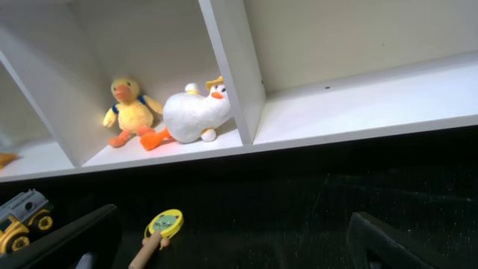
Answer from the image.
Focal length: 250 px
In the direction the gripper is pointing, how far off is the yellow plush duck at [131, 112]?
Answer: 13.8 in
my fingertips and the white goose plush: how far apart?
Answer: 10.5 in
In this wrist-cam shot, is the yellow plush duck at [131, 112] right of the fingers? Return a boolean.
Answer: false
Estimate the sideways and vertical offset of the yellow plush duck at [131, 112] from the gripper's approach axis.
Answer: 8.1 in to the left, 4.1 in down
